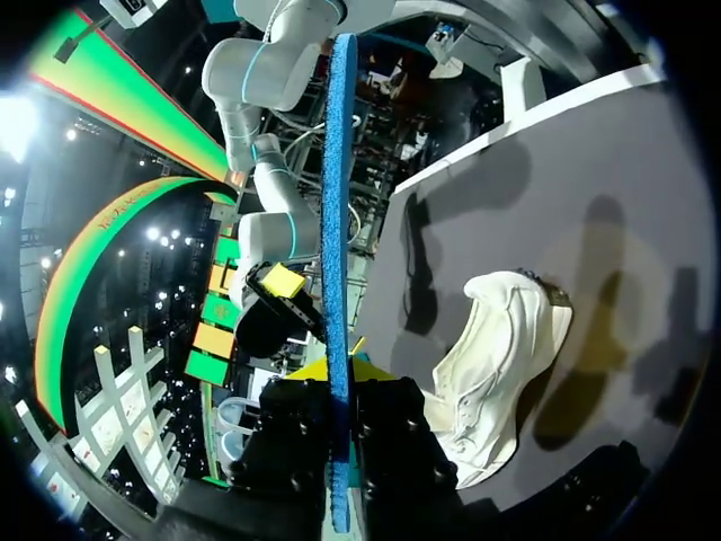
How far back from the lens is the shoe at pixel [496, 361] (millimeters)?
169 millimeters
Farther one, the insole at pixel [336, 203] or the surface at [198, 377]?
the surface at [198, 377]
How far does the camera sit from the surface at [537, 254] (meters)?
0.237 meters
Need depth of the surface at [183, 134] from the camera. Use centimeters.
364.9 centimeters
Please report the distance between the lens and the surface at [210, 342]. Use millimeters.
5981 millimeters
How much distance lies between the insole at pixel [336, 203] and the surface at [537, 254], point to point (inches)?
11.6 inches
